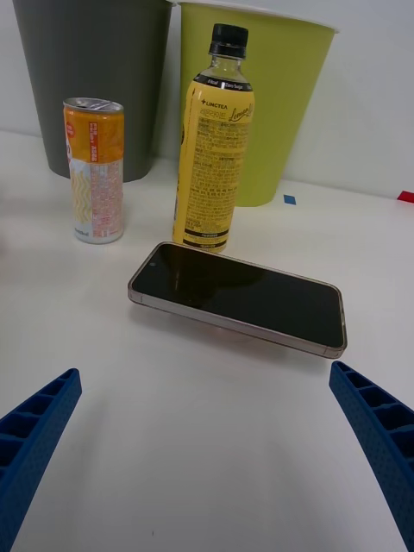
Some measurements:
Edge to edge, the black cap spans 3 centimetres.
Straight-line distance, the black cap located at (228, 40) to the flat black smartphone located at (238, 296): 21 centimetres.
